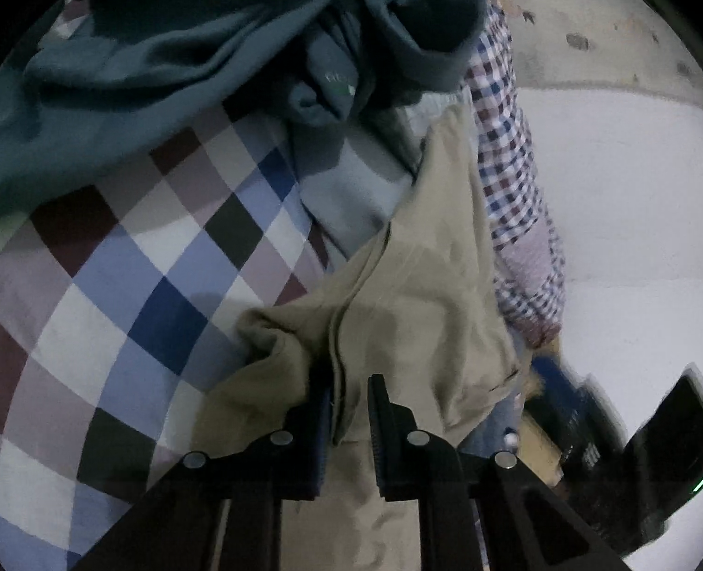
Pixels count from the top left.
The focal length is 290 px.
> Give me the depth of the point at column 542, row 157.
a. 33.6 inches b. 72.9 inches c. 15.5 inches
a.
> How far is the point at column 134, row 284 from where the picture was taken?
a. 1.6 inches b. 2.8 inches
b.
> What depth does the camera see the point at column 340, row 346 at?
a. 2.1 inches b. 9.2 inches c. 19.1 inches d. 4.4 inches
d.
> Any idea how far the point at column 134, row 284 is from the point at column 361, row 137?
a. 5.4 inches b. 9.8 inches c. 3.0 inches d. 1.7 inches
a.
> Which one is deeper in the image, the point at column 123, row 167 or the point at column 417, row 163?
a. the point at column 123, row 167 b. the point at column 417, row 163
b.
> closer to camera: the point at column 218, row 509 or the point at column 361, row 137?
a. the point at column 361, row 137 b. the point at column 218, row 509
b.
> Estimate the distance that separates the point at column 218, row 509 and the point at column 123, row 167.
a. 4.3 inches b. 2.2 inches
a.
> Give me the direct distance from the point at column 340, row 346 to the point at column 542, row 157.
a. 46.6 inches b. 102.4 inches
a.
